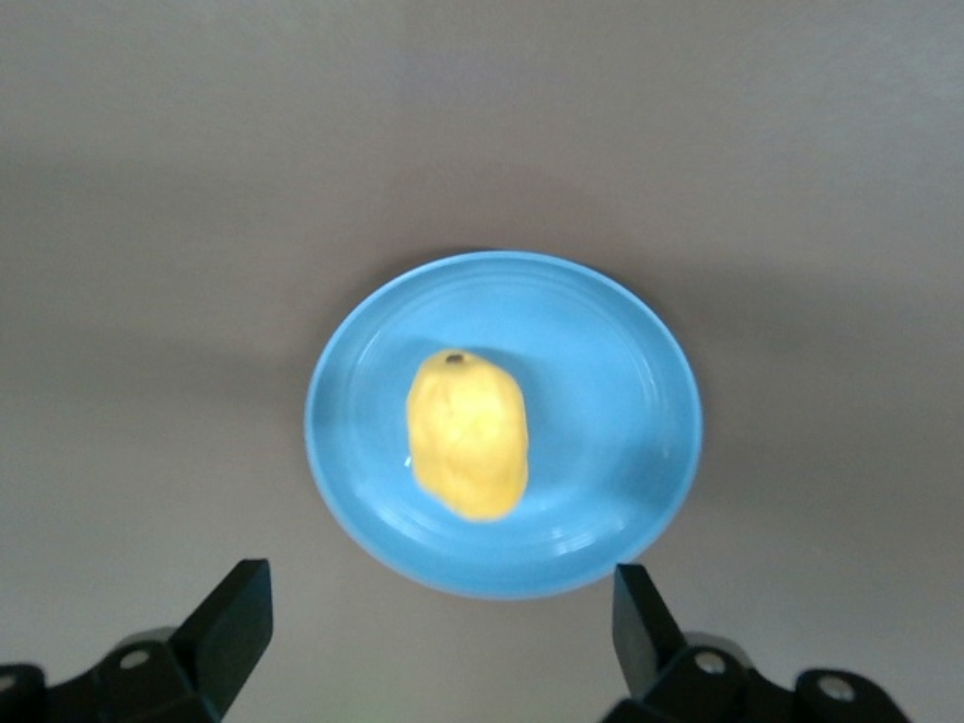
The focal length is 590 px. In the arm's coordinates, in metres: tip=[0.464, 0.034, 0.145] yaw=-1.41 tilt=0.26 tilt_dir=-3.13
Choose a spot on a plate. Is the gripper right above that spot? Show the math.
Plate: at (600, 369)
Going straight down, the gripper lands at: (466, 423)
Offset right in the image ≈ 0.065 m
Offset up in the image ≈ 0.005 m
Image right, in the arm's axes = (cos(yaw), sin(yaw)) = (cos(-1.41), sin(-1.41)) = (0.160, -0.987)
Image up, in the arm's axes = (-sin(yaw), cos(yaw)) = (0.987, 0.160)
Move = offset right · image right + offset up · image up = 0.065 · (0.160, -0.987) + 0.005 · (0.987, 0.160) = (0.015, -0.063) m
Target = tip + move = (0.464, 0.034) + (0.015, -0.063) = (0.479, -0.029) m
Distance to move = √(0.015² + (-0.063)²) = 0.065 m
Lined up (within 0.02 m)? 0.065 ≥ 0.02, so no
